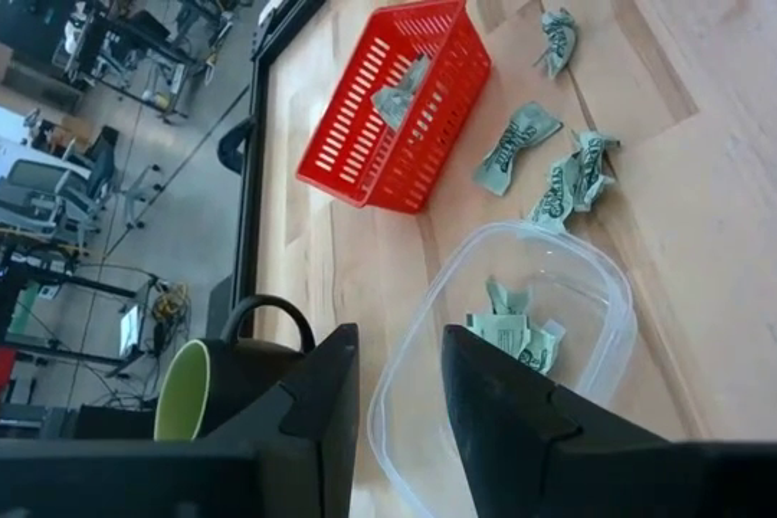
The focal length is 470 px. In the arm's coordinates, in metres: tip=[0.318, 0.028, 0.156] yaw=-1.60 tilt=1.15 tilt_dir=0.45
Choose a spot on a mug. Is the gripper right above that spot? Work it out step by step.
Mug: at (222, 373)
Spot straight below the gripper: (645, 448)
Gap right in the image ≈ -0.199 m
Gap up in the image ≈ 0.063 m
Image right, in the arm's axes = (cos(yaw), sin(yaw)) = (cos(-1.60), sin(-1.60)) = (-0.029, -1.000)
Image up, in the arm's axes = (-sin(yaw), cos(yaw)) = (1.000, -0.029)
Move = gap right × image right + gap up × image up = -0.199 × (-0.029, -1.000) + 0.063 × (1.000, -0.029) = (0.069, 0.197) m
New position = tip + move = (0.318, 0.028) + (0.069, 0.197) = (0.387, 0.225) m
Length of the move = √(0.069² + 0.197²) = 0.209 m
Lined up (within 0.02 m)? 0.209 ≥ 0.02, so no
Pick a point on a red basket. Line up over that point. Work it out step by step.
Red basket: at (363, 146)
Spot straight below the gripper: (645, 448)
Gap right in the image ≈ -0.132 m
Gap up in the image ≈ 0.267 m
Image right, in the arm's axes = (cos(yaw), sin(yaw)) = (cos(-1.60), sin(-1.60)) = (-0.029, -1.000)
Image up, in the arm's axes = (-sin(yaw), cos(yaw)) = (1.000, -0.029)
Move = gap right × image right + gap up × image up = -0.132 × (-0.029, -1.000) + 0.267 × (1.000, -0.029) = (0.271, 0.124) m
New position = tip + move = (0.318, 0.028) + (0.271, 0.124) = (0.589, 0.152) m
Length of the move = √(0.271² + 0.124²) = 0.298 m
Lined up to begin with (within 0.02 m)? 0.298 ≥ 0.02, so no
